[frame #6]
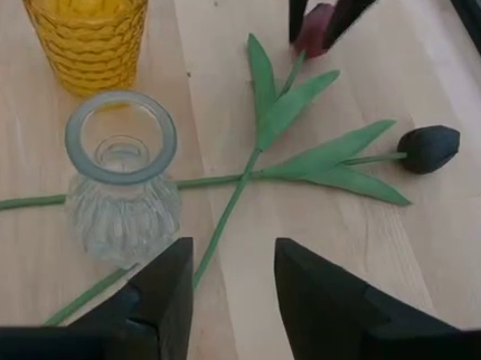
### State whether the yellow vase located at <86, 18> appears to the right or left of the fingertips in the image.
left

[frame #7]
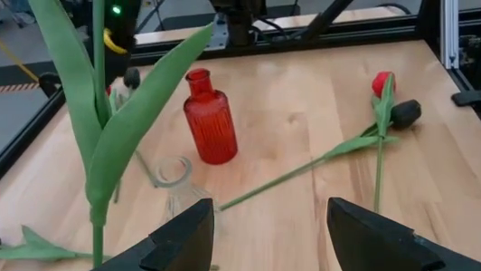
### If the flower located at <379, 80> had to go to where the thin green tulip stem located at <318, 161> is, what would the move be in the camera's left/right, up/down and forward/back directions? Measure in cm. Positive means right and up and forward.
[-11.0, -12.3, -5.9]

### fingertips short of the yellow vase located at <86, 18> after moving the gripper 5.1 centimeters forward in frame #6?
yes

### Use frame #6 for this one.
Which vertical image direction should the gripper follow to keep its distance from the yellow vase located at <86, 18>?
down

